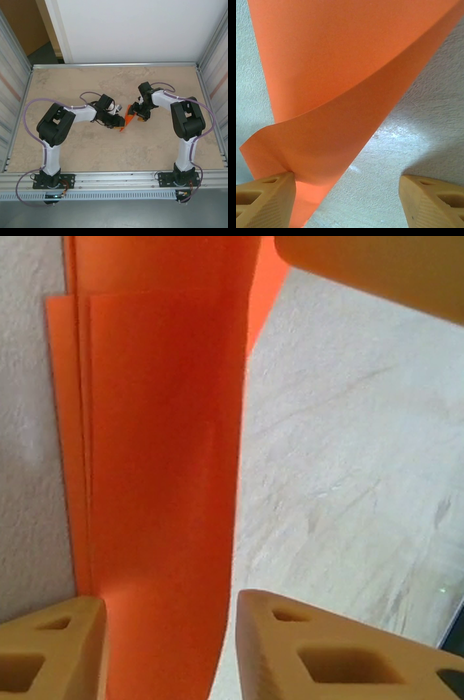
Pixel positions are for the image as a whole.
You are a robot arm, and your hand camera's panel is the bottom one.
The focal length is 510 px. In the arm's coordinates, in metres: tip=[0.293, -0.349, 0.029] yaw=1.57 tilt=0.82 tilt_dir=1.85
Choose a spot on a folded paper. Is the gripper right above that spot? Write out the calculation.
Folded paper: pixel (154, 445)
Going straight down, the gripper lands at: (143, 600)
Offset right in the image ≈ 0.002 m
Offset up in the image ≈ 0.031 m
Image right, in the arm's axes = (cos(yaw), sin(yaw)) = (cos(1.57), sin(1.57)) = (0.001, 1.000)
Image up, in the arm's axes = (-sin(yaw), cos(yaw)) = (-1.000, 0.001)
Move = offset right * image right + offset up * image up = 0.002 * (0.001, 1.000) + 0.031 * (-1.000, 0.001) = (-0.031, 0.002) m
Target = tip + move = (0.293, -0.349) + (-0.031, 0.002) = (0.262, -0.347) m
Distance to move = sqrt((-0.031)^2 + 0.002^2) = 0.031 m
Lined up (within 0.02 m)? 0.031 >= 0.02, so no
